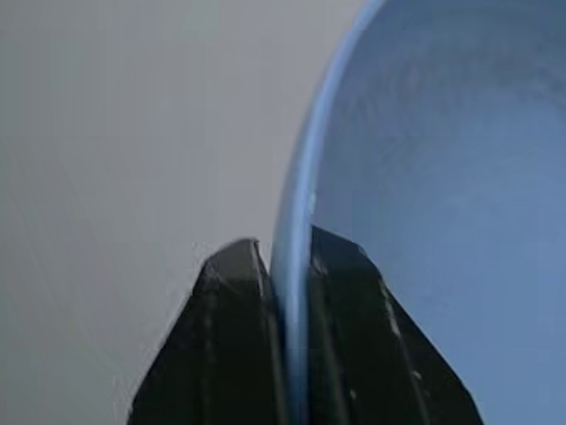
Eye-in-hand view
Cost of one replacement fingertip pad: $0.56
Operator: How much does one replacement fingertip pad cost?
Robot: One replacement fingertip pad costs $0.56.
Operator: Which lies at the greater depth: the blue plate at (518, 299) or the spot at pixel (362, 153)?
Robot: blue plate at (518, 299)
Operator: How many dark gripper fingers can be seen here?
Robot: Two dark gripper fingers can be seen.
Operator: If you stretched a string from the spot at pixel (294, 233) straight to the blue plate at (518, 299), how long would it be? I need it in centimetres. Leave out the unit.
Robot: 8.8
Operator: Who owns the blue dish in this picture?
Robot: The photo can't tell us who owns it.
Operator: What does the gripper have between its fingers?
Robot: It has the rim of a blue, curved dish between its fingers.
